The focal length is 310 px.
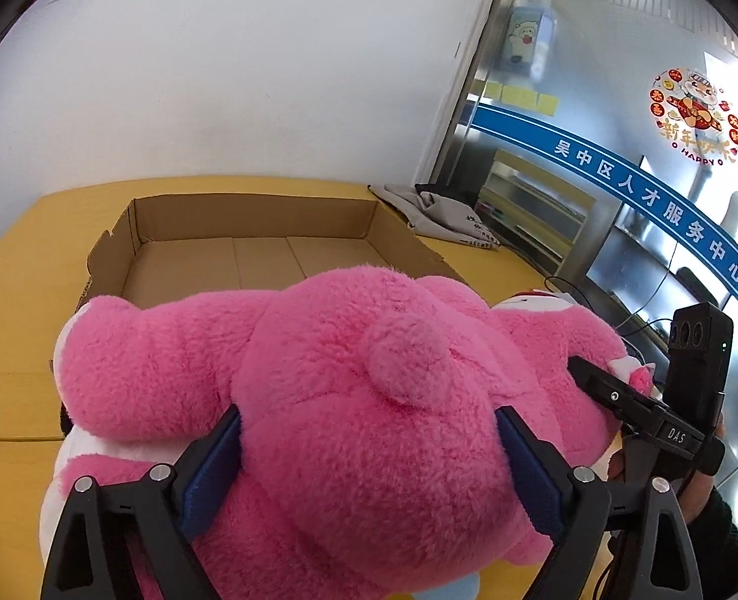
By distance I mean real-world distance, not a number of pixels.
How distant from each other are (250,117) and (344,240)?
1.714 ft

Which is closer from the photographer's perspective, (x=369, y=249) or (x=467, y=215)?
(x=369, y=249)

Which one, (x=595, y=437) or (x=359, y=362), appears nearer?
(x=359, y=362)

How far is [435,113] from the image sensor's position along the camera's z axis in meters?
0.98

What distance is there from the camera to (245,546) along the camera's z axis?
0.07 metres

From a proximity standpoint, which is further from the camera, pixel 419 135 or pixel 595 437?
pixel 419 135

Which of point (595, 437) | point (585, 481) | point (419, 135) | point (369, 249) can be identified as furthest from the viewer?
point (419, 135)

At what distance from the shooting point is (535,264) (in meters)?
0.88

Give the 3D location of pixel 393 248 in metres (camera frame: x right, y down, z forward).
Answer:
(0.043, -0.090, 0.539)

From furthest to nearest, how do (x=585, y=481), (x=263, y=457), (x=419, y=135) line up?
1. (x=419, y=135)
2. (x=263, y=457)
3. (x=585, y=481)

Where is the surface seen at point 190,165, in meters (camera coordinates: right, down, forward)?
(-0.515, -0.398, 0.733)

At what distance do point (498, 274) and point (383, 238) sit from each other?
339 millimetres

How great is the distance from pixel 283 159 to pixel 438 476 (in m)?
0.97

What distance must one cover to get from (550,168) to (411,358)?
3.246 ft

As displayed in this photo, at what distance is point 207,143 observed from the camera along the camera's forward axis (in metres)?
0.72

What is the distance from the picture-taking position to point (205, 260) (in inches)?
16.55

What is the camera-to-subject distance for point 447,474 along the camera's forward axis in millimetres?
77

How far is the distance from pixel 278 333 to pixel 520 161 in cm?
105.6

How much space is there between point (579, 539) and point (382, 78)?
109.5cm

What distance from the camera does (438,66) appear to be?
0.85 meters

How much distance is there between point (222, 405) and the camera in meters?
0.10

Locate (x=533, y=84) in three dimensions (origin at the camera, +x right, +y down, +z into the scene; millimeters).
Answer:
(546, -742, 757)

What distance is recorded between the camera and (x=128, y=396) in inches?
3.58
